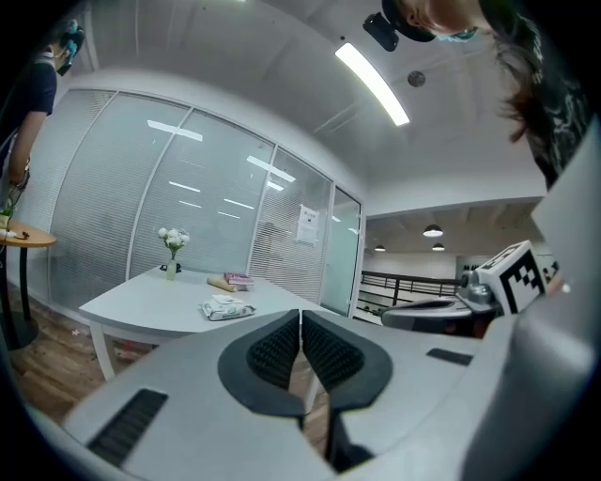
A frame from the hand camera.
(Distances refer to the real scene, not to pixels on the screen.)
how far between the spot at x=317, y=283 and the spot at x=274, y=209 Answer: Estimated: 119 centimetres.
I'd like the distance from the camera to the spot at x=403, y=229. Answer: I'd estimate 325 centimetres.
Checking: how far is the spot at x=315, y=268 from my camera right now? Answer: It's 196 centimetres away.
